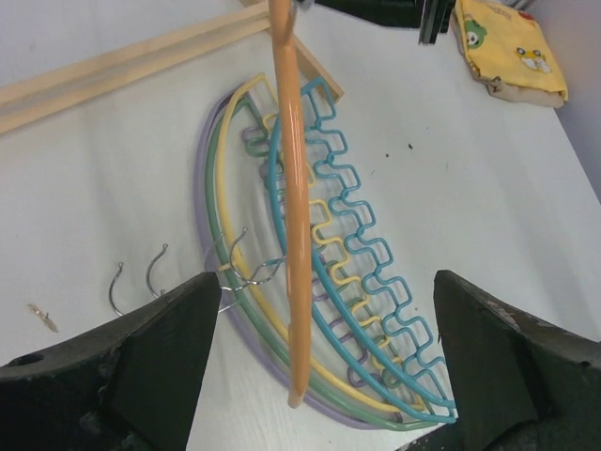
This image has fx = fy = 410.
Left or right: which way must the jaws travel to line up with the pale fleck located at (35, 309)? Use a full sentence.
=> Measured against the claw, the pale fleck located at (35, 309) lies left.
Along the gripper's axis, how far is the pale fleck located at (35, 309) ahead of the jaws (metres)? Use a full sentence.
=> The axial distance from the jaws to the pale fleck located at (35, 309) is 0.070 m.
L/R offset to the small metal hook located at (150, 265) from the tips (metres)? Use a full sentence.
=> Centering the tool tip on the small metal hook located at (150, 265) calls for a sideways translation of 0.157 m left.
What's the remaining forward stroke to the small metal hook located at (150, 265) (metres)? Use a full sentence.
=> The axial distance from the jaws to the small metal hook located at (150, 265) is 0.122 m.
